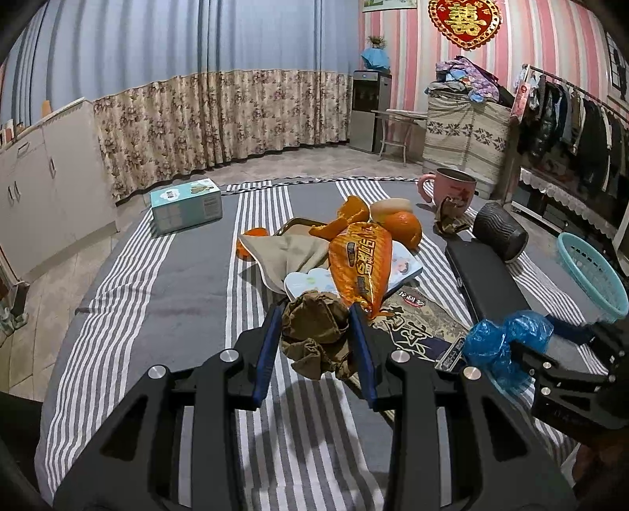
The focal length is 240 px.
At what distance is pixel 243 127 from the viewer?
2.086 metres

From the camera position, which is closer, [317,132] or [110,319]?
[110,319]

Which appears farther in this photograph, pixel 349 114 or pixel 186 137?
pixel 349 114

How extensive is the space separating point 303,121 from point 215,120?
3.396 ft

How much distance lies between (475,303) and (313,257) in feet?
0.549

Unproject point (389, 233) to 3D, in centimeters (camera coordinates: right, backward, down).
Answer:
(8.6, -27.0, -2.5)

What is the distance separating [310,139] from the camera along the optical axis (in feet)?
8.657

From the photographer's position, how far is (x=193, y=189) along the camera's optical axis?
32.7cm

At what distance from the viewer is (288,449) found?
0.115 metres

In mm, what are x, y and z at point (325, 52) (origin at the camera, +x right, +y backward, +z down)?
(128, -2057, -2292)

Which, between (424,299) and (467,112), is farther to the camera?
(467,112)

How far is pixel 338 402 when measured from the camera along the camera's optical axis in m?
0.144

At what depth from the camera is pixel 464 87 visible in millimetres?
1382

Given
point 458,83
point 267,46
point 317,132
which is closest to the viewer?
point 458,83

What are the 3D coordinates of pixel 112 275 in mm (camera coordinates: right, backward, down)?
(-249, -225, 27)

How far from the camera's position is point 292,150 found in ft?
8.531

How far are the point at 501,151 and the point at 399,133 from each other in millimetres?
1224

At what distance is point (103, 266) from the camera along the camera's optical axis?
0.241 m

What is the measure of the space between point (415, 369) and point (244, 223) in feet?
1.026

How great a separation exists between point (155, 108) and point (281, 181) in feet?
6.196

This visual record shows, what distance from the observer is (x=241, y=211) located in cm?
36.6

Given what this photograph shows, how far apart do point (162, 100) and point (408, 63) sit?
8.403ft

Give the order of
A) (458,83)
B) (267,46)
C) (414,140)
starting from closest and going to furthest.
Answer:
(458,83)
(267,46)
(414,140)
